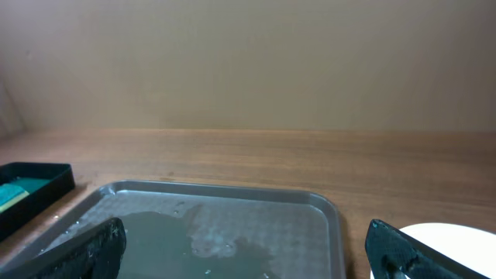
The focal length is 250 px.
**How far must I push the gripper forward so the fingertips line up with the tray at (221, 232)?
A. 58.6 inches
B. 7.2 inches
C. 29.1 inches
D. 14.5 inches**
B.

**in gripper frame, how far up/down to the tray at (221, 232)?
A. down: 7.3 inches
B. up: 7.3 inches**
A.

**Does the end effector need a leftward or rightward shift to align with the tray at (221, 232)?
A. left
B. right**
A.

